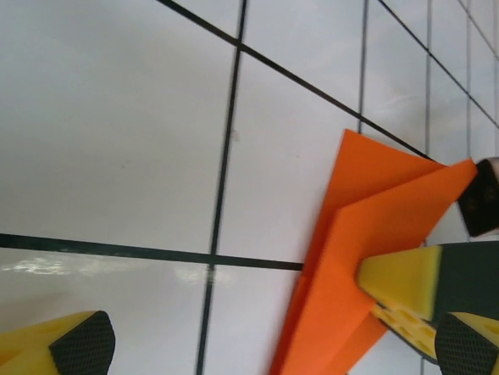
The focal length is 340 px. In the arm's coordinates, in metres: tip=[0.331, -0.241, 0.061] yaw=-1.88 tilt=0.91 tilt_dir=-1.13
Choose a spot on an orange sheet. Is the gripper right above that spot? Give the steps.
Orange sheet: at (388, 195)
Where the gripper would land: (183, 302)
Gap right in the image ≈ 0.116 m
Gap up in the image ≈ 0.051 m
Image right, in the arm's axes = (cos(yaw), sin(yaw)) = (cos(-1.88), sin(-1.88)) = (-0.304, -0.953)
Image up, in the arm's axes = (-sin(yaw), cos(yaw)) = (0.953, -0.304)
Move = gap right · image right + gap up · image up = 0.116 · (-0.304, -0.953) + 0.051 · (0.953, -0.304) = (0.013, -0.126) m
Target = tip + move = (0.331, -0.241) + (0.013, -0.126) = (0.344, -0.367) m
Length of the move = √(0.013² + (-0.126)²) = 0.127 m
Lined up (within 0.02 m)? 0.127 ≥ 0.02, so no
